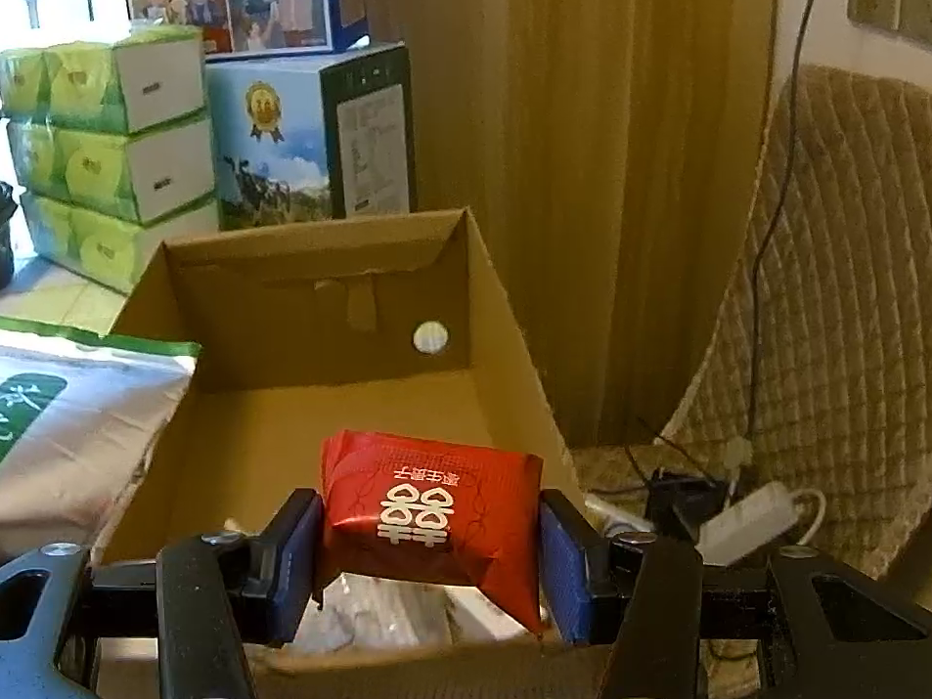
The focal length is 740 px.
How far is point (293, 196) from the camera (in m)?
0.66
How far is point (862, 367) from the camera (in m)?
0.63
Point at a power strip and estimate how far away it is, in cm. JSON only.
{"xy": [757, 520], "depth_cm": 68.6}
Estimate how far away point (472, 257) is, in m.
0.49
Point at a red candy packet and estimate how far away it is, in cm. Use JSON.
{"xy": [430, 511], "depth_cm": 12.6}
